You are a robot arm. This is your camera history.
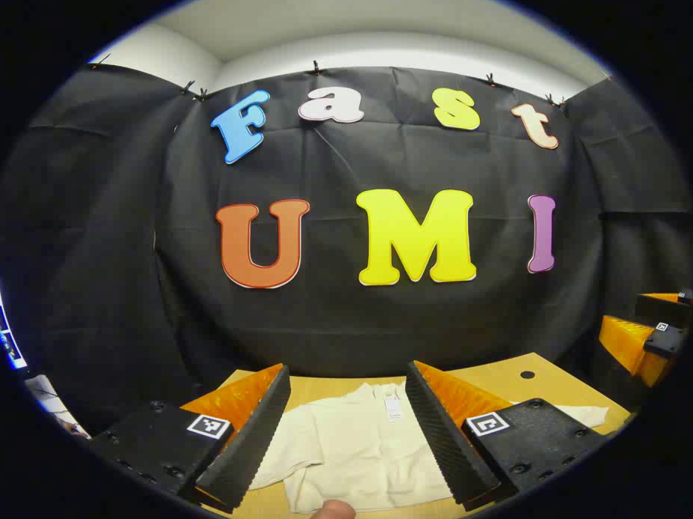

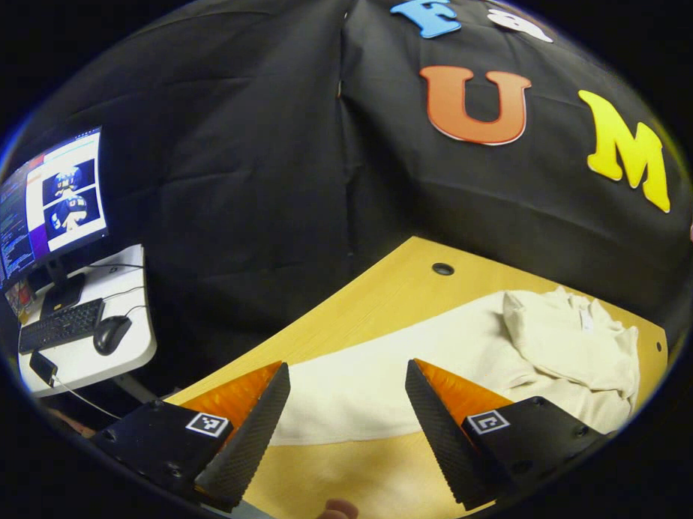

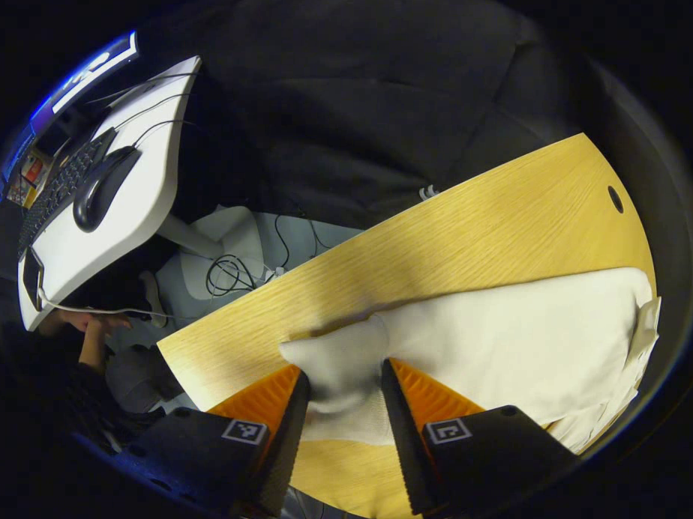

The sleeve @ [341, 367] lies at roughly 4.9 inches from the camera.
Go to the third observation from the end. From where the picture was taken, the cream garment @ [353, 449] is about 12.7 inches away.
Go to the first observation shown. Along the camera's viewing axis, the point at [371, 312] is 24.8 inches out.
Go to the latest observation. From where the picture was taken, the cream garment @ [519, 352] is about 5.3 inches away.
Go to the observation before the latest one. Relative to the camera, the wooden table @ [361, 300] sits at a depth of 15.9 inches.
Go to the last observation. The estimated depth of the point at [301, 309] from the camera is 5.8 inches.
